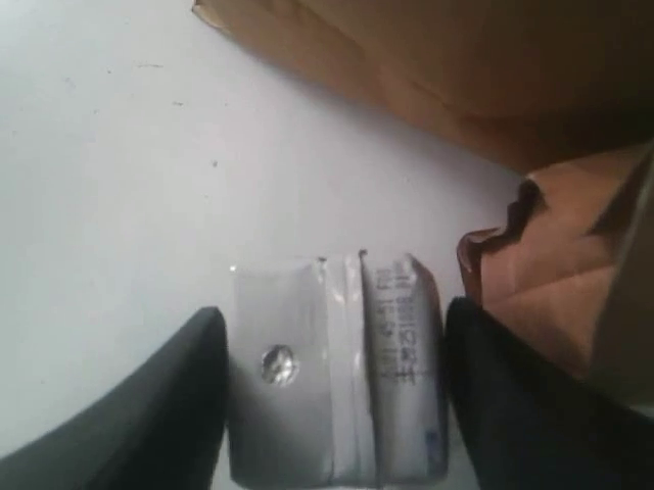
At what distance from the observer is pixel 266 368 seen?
100 mm

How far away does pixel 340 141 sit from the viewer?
0.22 metres

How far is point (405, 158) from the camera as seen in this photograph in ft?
0.71

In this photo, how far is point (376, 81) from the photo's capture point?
19.9 centimetres

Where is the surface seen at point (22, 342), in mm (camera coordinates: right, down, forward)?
(-126, 50, 212)

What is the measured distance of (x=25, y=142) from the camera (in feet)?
0.78

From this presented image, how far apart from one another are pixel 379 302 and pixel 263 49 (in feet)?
0.53

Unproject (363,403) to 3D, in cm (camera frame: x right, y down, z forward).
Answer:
(0.7, 3.4, 9.4)

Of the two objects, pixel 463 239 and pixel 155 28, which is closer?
pixel 463 239

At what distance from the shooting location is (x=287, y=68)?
232 millimetres

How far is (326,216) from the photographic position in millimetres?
214

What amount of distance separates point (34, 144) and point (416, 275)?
0.21 m

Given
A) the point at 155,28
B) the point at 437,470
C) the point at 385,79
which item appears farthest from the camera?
the point at 155,28

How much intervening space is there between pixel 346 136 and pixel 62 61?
147mm

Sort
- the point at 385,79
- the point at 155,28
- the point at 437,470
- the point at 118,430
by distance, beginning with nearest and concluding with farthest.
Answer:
the point at 118,430 < the point at 437,470 < the point at 385,79 < the point at 155,28

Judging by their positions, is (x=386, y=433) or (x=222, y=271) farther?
(x=222, y=271)

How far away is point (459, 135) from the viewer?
0.20 meters

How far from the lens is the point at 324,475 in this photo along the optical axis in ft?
0.31

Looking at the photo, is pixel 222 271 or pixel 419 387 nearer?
pixel 419 387

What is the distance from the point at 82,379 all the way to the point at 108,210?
0.07 meters

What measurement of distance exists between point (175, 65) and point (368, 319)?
189 millimetres

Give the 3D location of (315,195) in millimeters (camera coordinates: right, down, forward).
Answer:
(-5, -12, 217)

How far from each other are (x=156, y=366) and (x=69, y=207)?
16.6 cm
